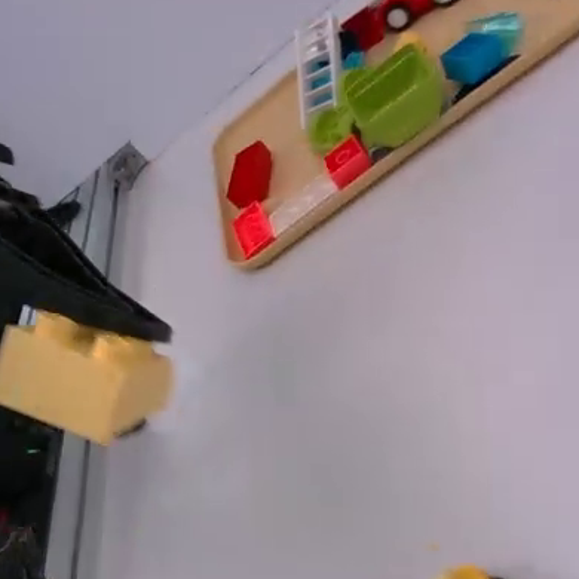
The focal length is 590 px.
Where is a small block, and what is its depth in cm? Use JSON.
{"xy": [348, 159], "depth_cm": 42.8}
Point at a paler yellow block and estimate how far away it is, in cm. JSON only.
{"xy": [88, 382], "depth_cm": 13.8}
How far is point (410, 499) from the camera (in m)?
0.287
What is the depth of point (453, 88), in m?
0.416
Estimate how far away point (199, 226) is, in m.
0.591
